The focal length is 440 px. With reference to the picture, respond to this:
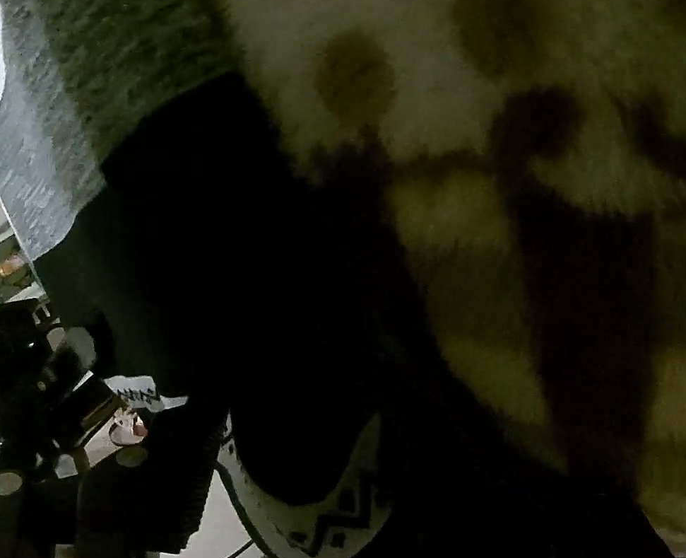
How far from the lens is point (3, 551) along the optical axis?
47mm

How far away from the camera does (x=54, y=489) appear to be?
66mm

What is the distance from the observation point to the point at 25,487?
2.51 inches

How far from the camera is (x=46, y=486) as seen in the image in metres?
0.07

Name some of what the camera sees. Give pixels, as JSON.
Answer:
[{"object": "zigzag-trimmed hem", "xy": [340, 524]}, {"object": "dotted blanket", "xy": [588, 63]}]
